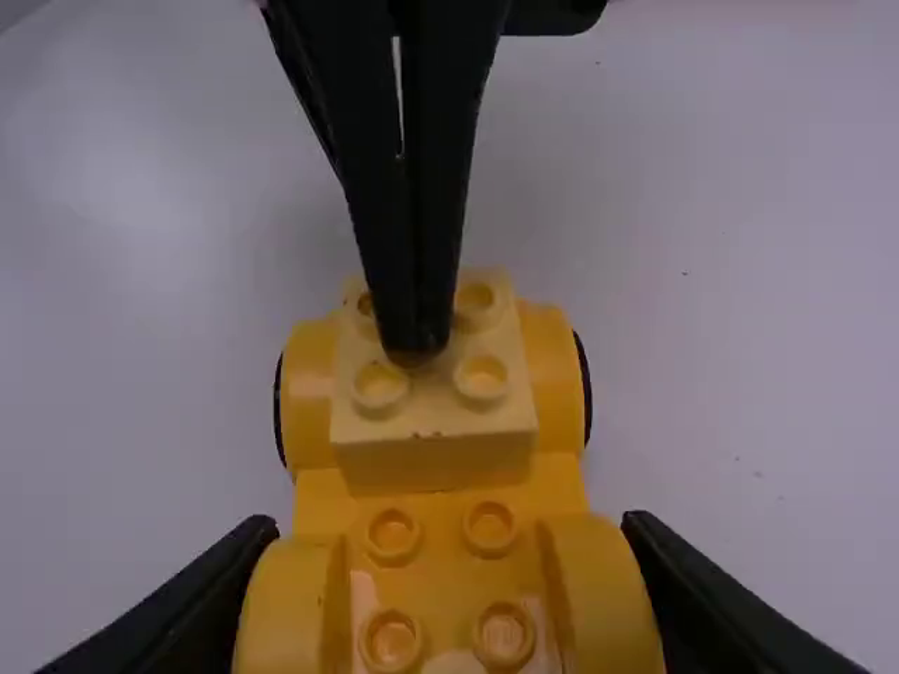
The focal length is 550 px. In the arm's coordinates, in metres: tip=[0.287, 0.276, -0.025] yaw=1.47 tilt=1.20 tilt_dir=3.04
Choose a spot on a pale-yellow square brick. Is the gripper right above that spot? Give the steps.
Pale-yellow square brick: at (433, 424)
Spot straight below the gripper: (455, 545)
Gap right in the picture ~ -0.003 m
Gap up in the picture ~ 0.011 m
Picture right, in the arm's axes = (cos(yaw), sin(yaw)) = (cos(1.47), sin(1.47)) = (0.101, 0.995)
Picture up, in the arm's axes = (-sin(yaw), cos(yaw)) = (-0.995, 0.101)
Move = gap right * picture right + gap up * picture up = -0.003 * (0.101, 0.995) + 0.011 * (-0.995, 0.101) = (-0.011, -0.002) m
New position = tip + move = (0.287, 0.276) + (-0.011, -0.002) = (0.276, 0.274) m
Length of the move = sqrt((-0.011)**2 + (-0.002)**2) = 0.011 m
Lined up (within 0.02 m)? 0.011 < 0.02, so yes
